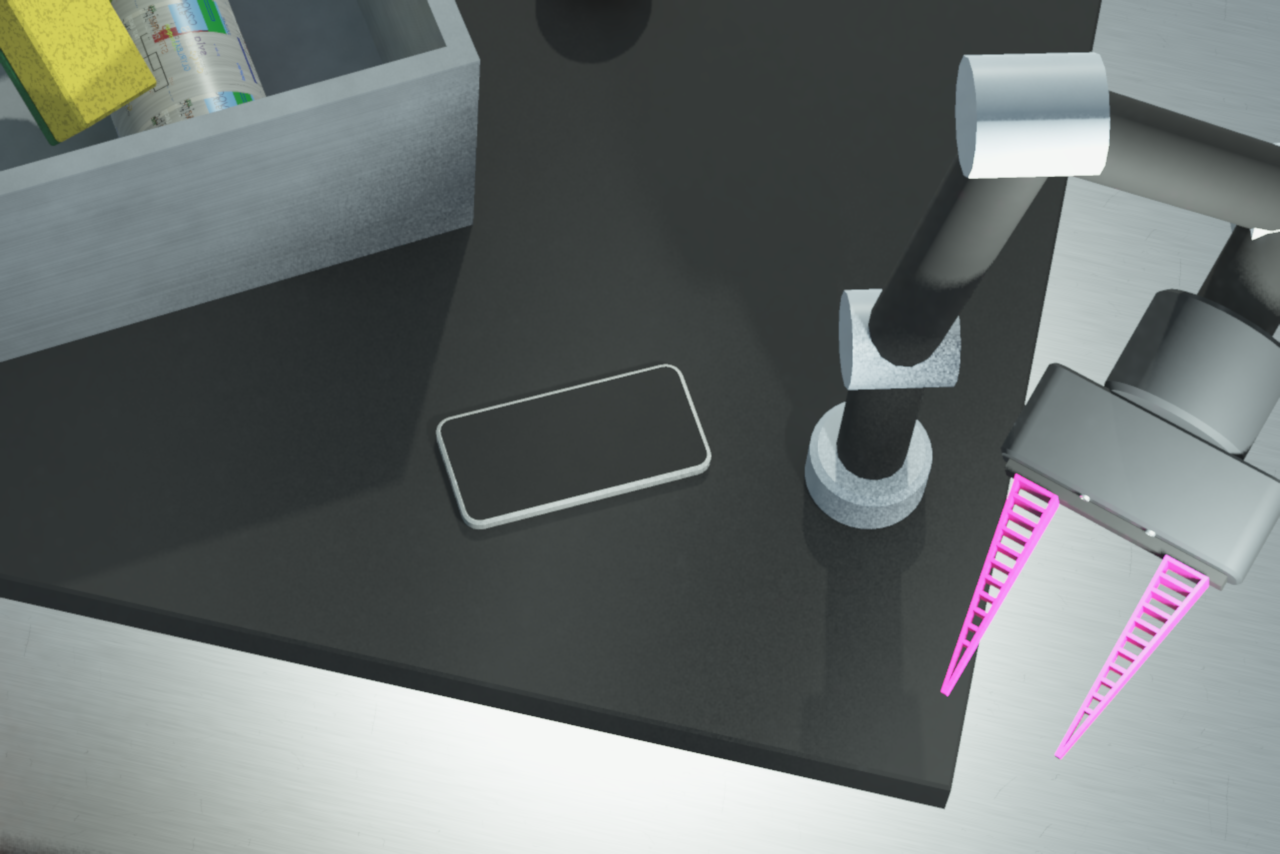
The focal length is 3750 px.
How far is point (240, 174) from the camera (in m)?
2.036
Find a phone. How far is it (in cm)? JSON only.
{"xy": [572, 446], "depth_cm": 210.0}
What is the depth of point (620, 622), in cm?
206.0
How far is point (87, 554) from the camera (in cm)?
205.9
